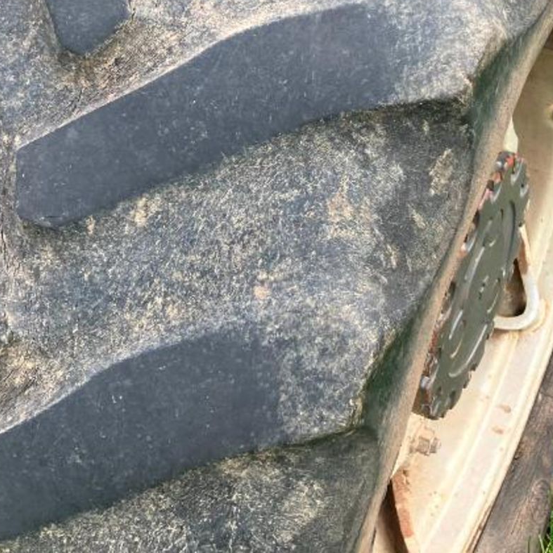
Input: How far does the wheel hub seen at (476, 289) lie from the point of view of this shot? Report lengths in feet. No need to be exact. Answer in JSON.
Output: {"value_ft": 5}
